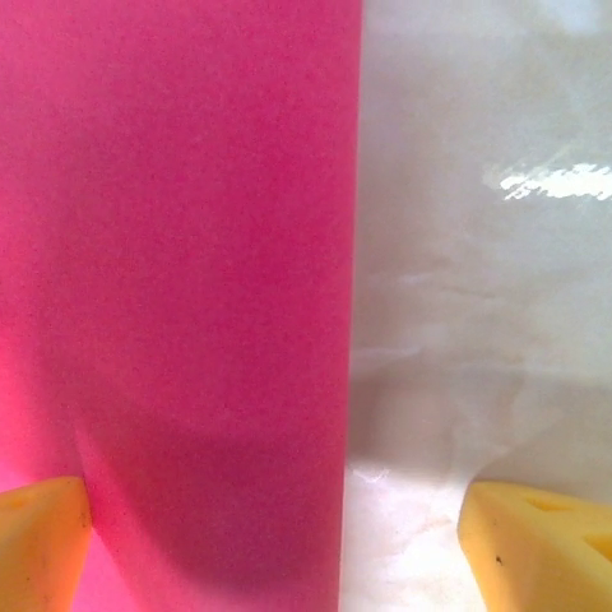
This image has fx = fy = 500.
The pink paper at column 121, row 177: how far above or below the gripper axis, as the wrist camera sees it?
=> 5.7 cm up
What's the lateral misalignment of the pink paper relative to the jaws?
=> 2.5 cm to the left
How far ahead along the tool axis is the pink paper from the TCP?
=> 1.1 cm
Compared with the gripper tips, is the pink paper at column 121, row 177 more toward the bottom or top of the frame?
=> top
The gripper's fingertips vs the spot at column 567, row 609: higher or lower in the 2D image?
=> higher
